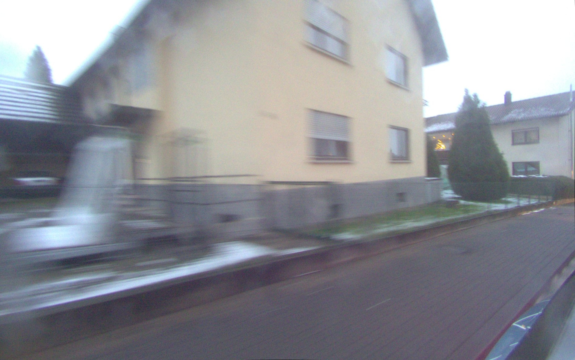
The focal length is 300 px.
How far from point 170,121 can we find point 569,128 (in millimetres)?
31508

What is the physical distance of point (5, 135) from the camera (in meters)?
14.5

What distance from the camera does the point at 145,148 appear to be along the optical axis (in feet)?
32.1

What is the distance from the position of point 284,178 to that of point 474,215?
19.9ft

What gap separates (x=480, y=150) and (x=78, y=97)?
2166 centimetres

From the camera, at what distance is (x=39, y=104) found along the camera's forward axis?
14.8 metres

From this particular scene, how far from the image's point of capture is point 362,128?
937 centimetres

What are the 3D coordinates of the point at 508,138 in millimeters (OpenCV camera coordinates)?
(20289, -3329, 26897)

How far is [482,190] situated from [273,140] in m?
13.3

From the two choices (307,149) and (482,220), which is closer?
(307,149)

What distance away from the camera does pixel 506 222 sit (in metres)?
9.11

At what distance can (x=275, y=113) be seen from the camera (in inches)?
263

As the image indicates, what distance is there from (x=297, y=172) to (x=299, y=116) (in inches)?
51.4

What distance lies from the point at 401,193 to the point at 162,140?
895 centimetres

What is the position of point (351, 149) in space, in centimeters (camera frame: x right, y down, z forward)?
(204, -77, 897)

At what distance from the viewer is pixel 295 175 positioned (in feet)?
23.3

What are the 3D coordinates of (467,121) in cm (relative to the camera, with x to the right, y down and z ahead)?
(967, -280, 1566)

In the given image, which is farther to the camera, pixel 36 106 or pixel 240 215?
pixel 36 106

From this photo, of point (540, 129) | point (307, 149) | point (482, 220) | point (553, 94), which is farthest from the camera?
point (553, 94)

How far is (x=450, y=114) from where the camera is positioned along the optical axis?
35409mm

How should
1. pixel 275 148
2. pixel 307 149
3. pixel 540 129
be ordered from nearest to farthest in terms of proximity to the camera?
pixel 275 148 < pixel 307 149 < pixel 540 129

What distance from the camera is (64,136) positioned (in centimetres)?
1612

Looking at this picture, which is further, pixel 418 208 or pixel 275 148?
pixel 418 208
